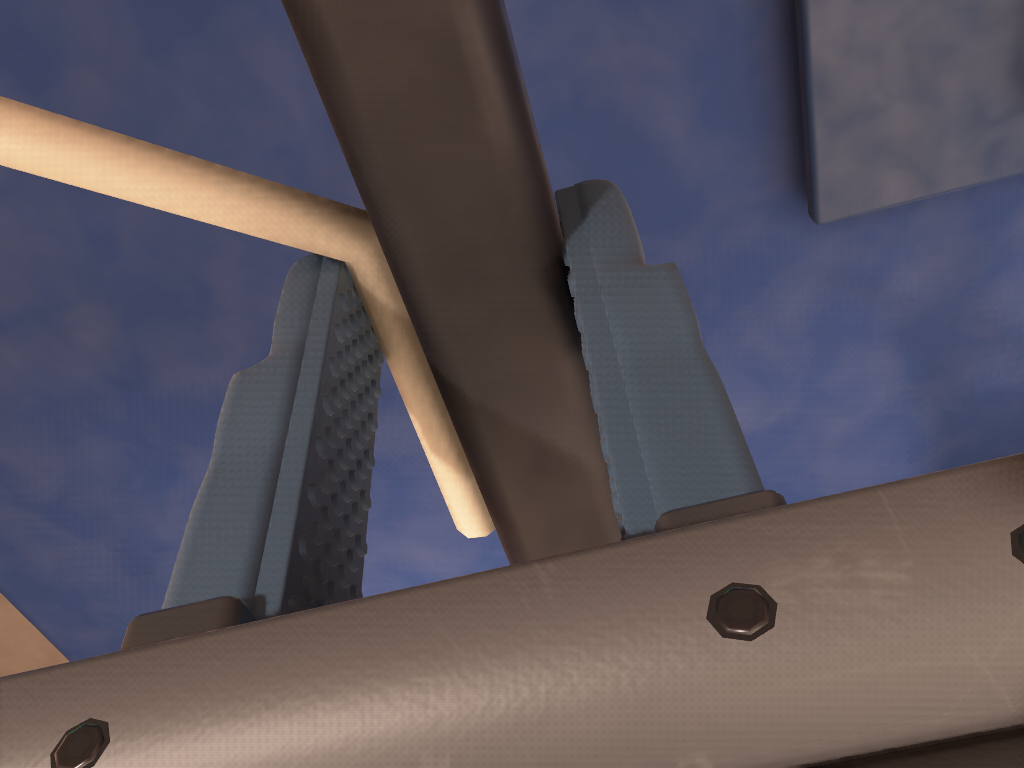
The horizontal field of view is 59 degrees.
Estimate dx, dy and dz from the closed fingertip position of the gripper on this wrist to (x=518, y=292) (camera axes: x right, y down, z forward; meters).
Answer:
(0.009, 0.007, -0.022)

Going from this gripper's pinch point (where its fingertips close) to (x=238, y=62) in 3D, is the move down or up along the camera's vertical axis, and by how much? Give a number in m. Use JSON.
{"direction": "up", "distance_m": 0.125}

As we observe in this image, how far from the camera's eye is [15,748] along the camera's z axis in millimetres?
70

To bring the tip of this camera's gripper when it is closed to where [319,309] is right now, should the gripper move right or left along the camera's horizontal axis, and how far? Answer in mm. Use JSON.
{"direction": "left", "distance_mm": 21}

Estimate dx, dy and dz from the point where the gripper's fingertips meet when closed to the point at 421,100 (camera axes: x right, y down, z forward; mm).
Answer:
(-3, -16, -41)

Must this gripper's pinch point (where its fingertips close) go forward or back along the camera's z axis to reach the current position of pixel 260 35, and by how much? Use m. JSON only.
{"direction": "forward", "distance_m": 0.244}

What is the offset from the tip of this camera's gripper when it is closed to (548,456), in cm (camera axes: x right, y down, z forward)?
(1.4, 3.2, -0.1)

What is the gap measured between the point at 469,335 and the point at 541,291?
13 millimetres

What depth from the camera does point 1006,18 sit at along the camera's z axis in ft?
1.26

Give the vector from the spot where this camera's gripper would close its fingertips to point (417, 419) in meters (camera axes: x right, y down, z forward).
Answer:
(-0.009, 0.026, 0.009)

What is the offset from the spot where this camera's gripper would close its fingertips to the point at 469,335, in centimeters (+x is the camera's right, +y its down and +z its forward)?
(0.2, 1.3, -1.8)

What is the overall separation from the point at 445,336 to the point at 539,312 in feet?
0.05

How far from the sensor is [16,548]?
0.59 metres

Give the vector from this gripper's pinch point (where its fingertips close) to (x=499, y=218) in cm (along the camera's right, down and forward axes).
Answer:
(0.6, -0.3, -3.0)

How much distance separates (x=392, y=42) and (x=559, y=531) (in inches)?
3.58

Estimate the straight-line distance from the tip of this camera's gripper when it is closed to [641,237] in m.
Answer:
0.33

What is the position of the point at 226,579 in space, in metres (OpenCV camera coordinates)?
(-0.030, 0.021, 0.095)

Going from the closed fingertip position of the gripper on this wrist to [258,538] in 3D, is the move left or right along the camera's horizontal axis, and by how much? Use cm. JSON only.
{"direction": "left", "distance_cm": 2.0}

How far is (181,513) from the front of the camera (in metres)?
0.58

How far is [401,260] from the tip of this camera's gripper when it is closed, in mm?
27
